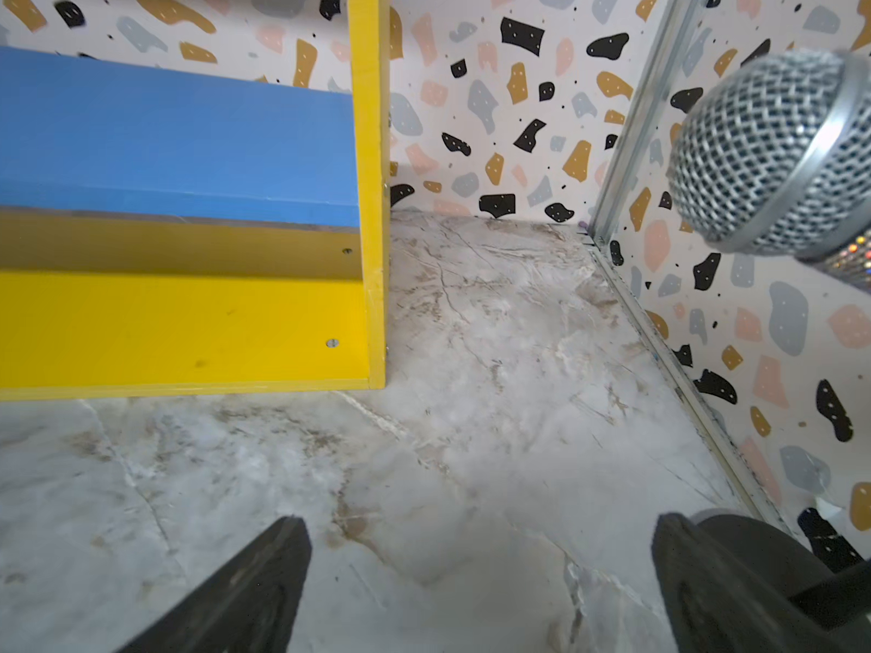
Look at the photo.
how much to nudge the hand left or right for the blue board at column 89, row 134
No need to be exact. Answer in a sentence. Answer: The left-right offset of the blue board at column 89, row 134 with respect to the end effector is 0.22 m left.
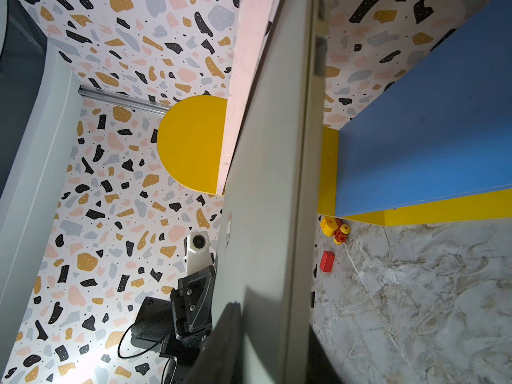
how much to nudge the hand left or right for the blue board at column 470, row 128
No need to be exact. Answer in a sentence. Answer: The left-right offset of the blue board at column 470, row 128 with respect to the end effector is 0.23 m right.
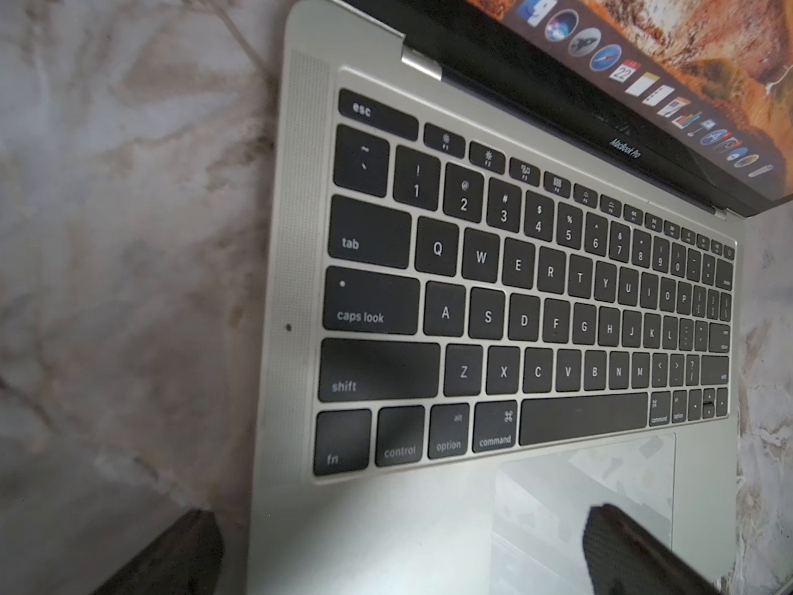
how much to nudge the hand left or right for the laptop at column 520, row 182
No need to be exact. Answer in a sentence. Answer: The left-right offset of the laptop at column 520, row 182 with respect to the end effector is 0.04 m right.
